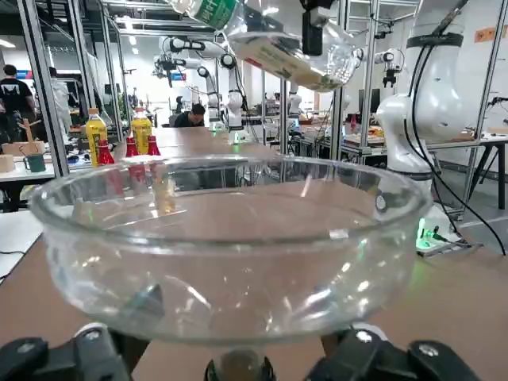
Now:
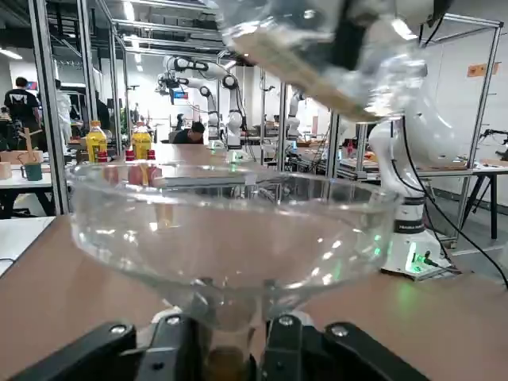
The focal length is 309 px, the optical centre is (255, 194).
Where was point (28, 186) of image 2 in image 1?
[32, 177]
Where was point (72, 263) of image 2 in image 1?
hidden
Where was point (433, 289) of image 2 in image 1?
[443, 264]
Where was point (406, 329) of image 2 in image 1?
[417, 305]
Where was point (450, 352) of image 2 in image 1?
[461, 326]
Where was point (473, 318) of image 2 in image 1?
[484, 292]
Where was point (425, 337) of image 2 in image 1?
[436, 313]
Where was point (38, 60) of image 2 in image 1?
[30, 48]
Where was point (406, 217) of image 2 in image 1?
hidden
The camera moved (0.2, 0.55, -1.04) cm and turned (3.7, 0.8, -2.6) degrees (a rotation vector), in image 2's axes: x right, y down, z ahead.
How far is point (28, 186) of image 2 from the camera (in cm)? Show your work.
Match in image 1: (32, 177)
Lens distortion: small
With the camera's turn undone = (32, 177) rotated by (-3.7, -0.8, 2.6) degrees = (27, 187)
Parallax in x = 27 - 28 = -1 px, too small to triangulate
Depth by eye ≈ 159.1 cm
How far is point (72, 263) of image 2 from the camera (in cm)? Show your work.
Match in image 1: hidden, so can't triangulate
Depth by eye ≈ 79.5 cm
